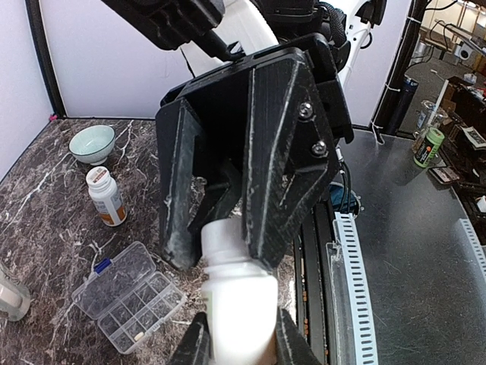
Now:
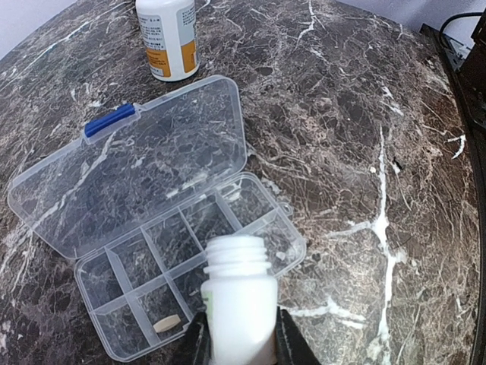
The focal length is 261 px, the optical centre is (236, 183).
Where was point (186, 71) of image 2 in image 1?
[121, 219]
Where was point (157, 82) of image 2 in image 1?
[107, 227]
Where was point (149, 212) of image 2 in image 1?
[122, 294]
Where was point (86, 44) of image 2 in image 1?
[55, 196]
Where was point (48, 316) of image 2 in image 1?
[87, 349]
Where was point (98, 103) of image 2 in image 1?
[79, 243]
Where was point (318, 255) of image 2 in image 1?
[194, 298]
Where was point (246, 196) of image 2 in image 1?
[160, 280]
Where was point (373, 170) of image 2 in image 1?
hidden
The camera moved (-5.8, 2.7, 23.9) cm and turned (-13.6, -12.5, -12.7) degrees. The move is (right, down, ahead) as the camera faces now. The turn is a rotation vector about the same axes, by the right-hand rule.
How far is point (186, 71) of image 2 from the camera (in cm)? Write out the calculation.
In image 1: (121, 219)
Lens distortion: too large to triangulate
Estimated depth ≈ 22.4 cm
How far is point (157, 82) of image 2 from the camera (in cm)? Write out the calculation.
In image 1: (107, 227)
Lens distortion: too large to triangulate
Estimated depth ≈ 23.3 cm
